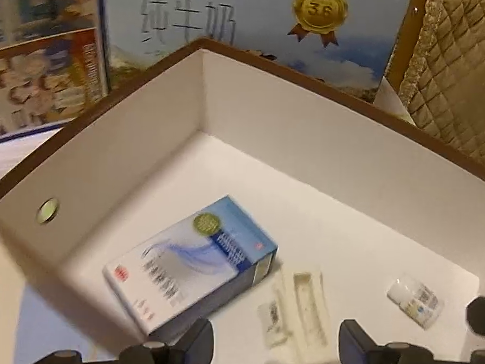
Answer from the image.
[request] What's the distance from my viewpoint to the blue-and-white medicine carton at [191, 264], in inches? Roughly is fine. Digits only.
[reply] 11
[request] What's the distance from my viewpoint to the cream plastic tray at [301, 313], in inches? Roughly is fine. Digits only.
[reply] 11
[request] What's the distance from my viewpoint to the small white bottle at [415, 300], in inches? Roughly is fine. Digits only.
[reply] 12
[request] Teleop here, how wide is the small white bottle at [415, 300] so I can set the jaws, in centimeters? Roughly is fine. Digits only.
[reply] 3
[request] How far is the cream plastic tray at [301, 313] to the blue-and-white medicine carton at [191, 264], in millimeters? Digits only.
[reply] 87
